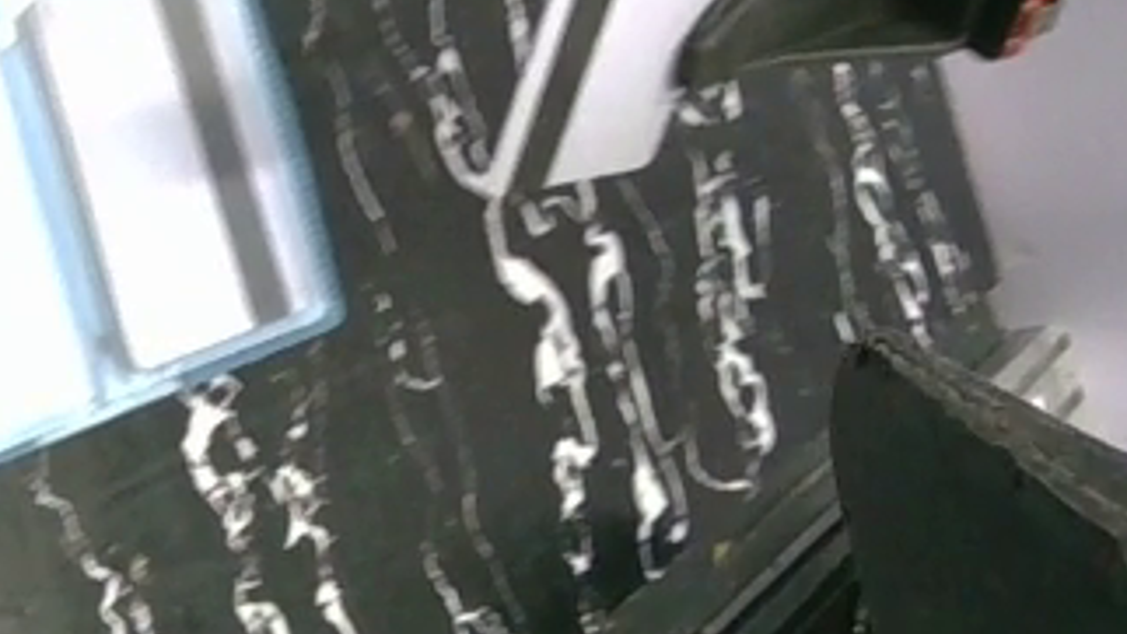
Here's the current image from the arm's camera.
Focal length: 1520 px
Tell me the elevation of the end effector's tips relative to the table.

7.0 inches

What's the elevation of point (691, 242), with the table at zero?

0.0 inches

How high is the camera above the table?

11.0 inches

